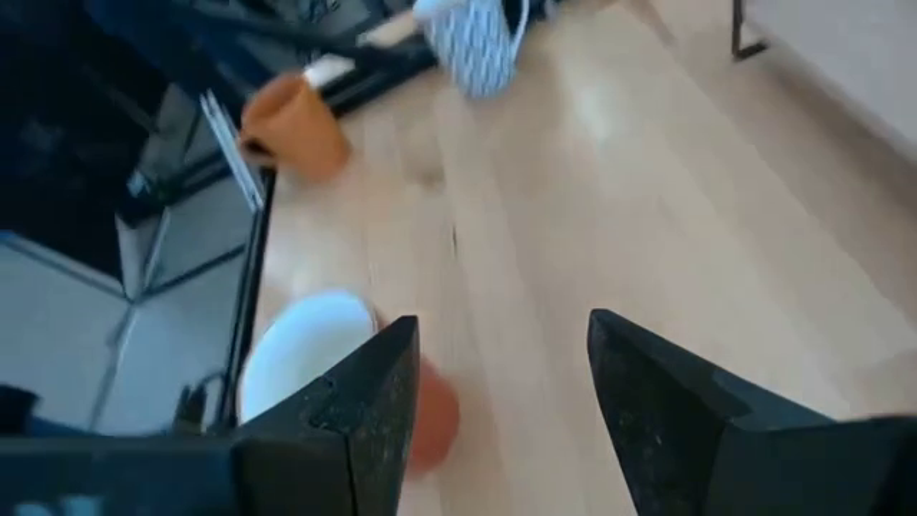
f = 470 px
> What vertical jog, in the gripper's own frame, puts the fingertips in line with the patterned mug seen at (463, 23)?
up 11.1 cm
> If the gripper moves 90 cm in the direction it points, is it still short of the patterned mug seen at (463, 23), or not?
no
